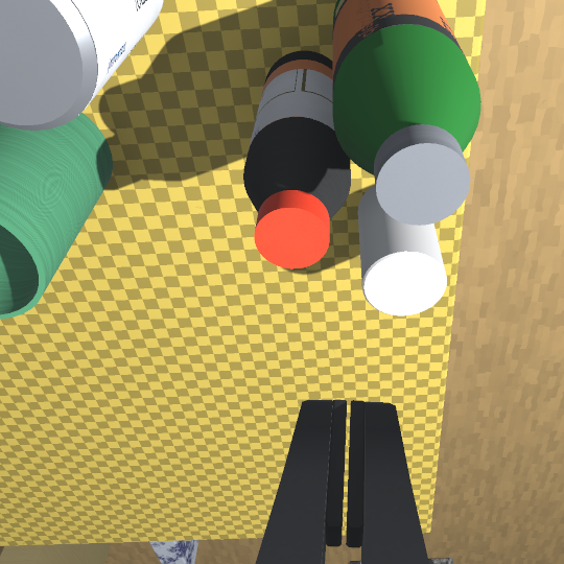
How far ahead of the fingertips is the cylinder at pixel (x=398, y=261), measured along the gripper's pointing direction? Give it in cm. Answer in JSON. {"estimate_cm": 19.7}
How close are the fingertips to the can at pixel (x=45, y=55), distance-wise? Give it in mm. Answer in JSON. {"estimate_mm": 186}
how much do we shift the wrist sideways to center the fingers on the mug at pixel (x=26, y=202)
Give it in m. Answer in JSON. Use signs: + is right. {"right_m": -0.161}
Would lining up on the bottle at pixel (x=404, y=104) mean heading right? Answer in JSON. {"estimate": true}
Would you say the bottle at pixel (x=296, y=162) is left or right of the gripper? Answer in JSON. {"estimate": "left"}
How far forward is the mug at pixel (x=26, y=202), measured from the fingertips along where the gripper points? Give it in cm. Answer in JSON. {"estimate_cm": 17.2}
